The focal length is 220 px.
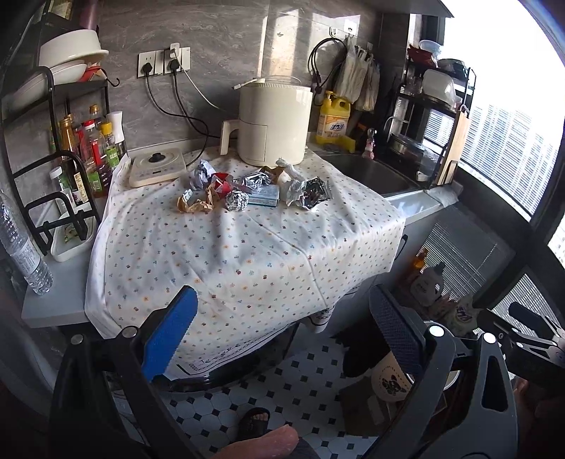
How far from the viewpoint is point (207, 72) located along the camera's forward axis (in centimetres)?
57.1

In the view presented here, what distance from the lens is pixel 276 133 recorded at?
57.5 centimetres

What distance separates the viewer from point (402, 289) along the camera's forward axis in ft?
3.31

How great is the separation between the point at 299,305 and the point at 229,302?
6.69 inches

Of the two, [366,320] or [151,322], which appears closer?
[151,322]

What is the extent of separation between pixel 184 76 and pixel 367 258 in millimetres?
786

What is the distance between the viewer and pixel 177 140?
67.3cm

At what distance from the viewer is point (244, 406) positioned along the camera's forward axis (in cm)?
79.3

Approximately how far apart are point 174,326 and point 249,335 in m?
0.38

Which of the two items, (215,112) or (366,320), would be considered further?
(366,320)

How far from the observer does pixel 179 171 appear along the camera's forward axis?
20.86 inches

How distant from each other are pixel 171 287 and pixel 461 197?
1102mm

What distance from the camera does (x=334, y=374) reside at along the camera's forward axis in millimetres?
971

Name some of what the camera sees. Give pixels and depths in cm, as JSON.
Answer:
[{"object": "small carton", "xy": [264, 196], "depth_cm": 47.3}, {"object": "cream appliance", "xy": [274, 122], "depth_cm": 55.3}, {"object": "cloth-draped counter", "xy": [247, 247], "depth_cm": 37.8}]

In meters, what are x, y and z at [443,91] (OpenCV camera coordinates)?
(0.605, -0.504, 0.522)

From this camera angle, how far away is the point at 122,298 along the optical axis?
0.25 meters

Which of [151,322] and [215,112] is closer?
[151,322]

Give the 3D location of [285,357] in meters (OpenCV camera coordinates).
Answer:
(0.019, 0.664, 0.959)
